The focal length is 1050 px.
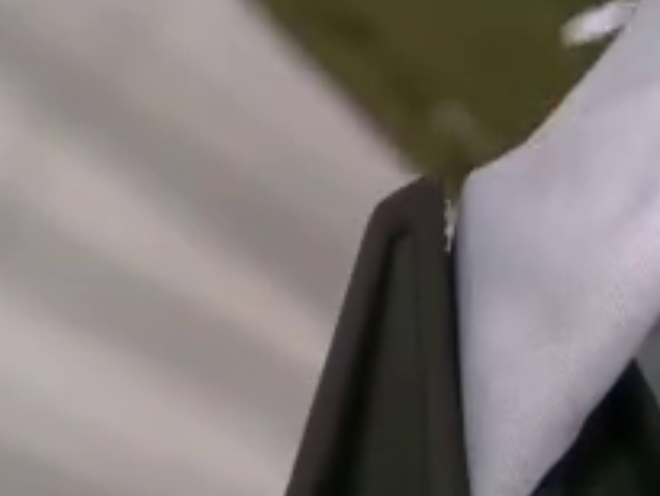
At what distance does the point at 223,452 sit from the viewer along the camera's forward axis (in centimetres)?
130.1

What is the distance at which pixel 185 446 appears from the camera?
1.271m

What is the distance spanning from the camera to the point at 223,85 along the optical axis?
110.5cm

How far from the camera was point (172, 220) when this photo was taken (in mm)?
1135

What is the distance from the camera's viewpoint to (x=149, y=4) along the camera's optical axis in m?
1.027

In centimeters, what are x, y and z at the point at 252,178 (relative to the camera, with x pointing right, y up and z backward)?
(-8.3, 7.7, -116.9)

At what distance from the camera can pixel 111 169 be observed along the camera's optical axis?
1.074 meters

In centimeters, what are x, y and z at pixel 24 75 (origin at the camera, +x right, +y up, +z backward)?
(-28.5, 16.2, -98.6)

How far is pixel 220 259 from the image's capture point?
3.885 ft

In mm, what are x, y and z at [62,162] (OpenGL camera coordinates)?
(-263, 85, -1043)

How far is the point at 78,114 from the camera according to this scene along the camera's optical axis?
103.2 cm

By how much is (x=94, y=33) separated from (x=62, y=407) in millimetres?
417

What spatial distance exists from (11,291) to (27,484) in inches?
9.52

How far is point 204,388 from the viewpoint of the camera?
124.9 centimetres
